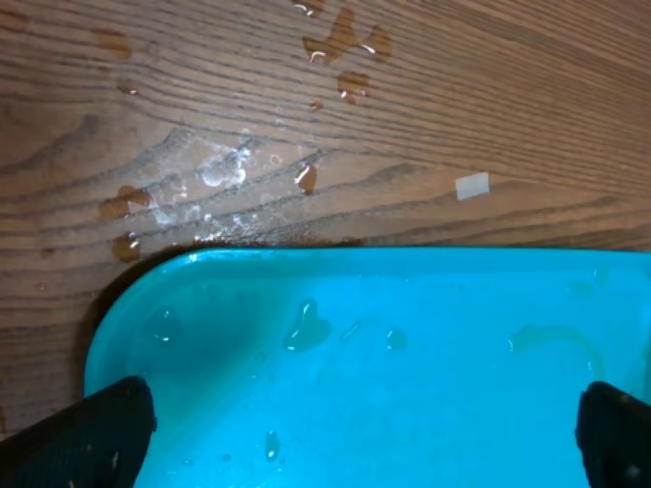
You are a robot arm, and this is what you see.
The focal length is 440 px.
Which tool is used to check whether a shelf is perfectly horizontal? A spirit level
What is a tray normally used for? It is used for carrying or holding items such as food, drinks or small objects.
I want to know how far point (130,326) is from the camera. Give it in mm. 178
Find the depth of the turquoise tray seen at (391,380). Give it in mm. 237
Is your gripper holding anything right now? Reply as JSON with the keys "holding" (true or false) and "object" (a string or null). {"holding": false, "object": null}
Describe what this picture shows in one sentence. A wet, bright blue tray lies on a wood-grain surface dotted with liquid drops and a small pale scrap, with two dark gripper fingers at the lower corners.
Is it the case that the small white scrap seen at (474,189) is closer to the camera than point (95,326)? No
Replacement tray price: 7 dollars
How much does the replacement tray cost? 7 dollars
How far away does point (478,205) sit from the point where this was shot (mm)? 254
